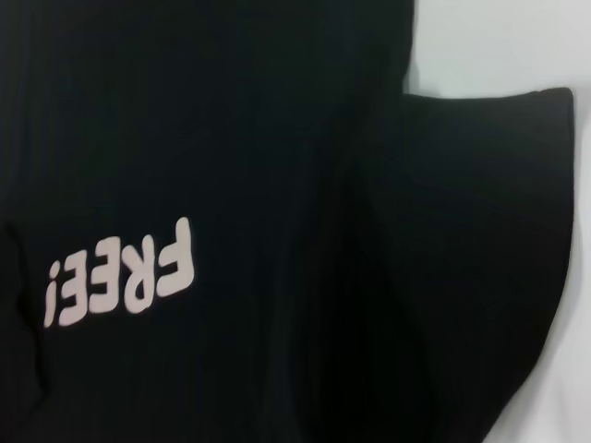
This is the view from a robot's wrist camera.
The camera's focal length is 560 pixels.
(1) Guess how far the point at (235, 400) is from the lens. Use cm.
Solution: about 29.5 centimetres
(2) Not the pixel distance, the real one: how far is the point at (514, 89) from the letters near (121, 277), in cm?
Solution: about 27.1 centimetres
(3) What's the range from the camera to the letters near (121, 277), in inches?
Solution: about 14.9 inches
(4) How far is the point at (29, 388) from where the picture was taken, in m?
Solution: about 0.421 metres
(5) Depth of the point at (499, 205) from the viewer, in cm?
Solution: about 22.8 centimetres
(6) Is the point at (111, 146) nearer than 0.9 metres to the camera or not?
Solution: yes
